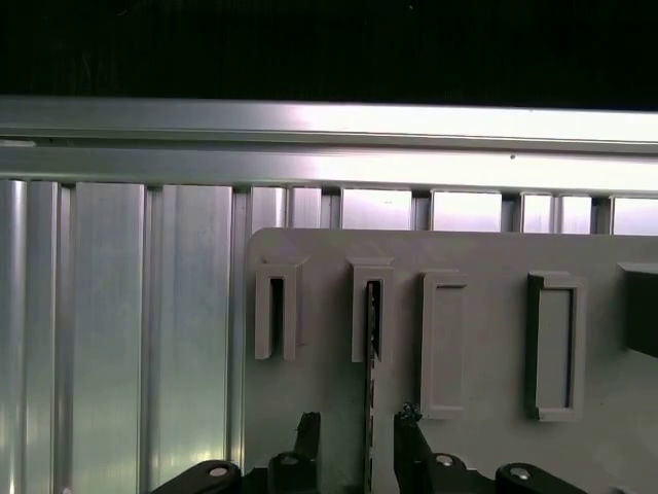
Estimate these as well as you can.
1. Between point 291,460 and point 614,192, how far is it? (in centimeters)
17.2 centimetres
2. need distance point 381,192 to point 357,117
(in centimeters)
3.4 centimetres
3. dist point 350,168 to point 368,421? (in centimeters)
10.7 centimetres
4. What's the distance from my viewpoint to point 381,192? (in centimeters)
17.7 centimetres
